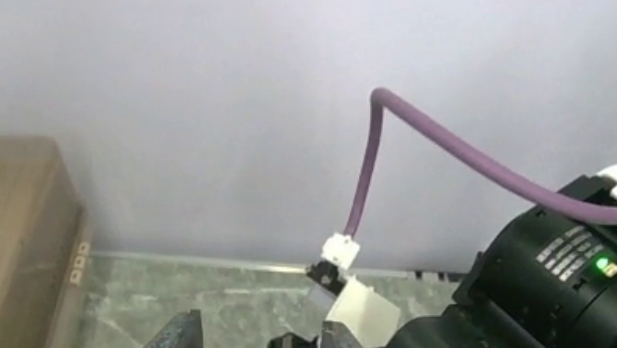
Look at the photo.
1. Depth reading at pixel (5, 100)? In m, please.
about 0.753 meters
2. What's the depth of pixel (69, 14) in this frame? In m, please.
about 0.690 meters
3. So how far away from us is pixel (349, 255) in this picture? In m, please.
about 0.421 meters
4. Work out which of pixel (536, 239) and pixel (75, 306) is closer to the camera.
pixel (536, 239)
5. please estimate depth for pixel (299, 47)
In m, please.
about 0.707 meters
6. Please report the distance between the lens and pixel (485, 122). In m, please.
about 0.757 meters
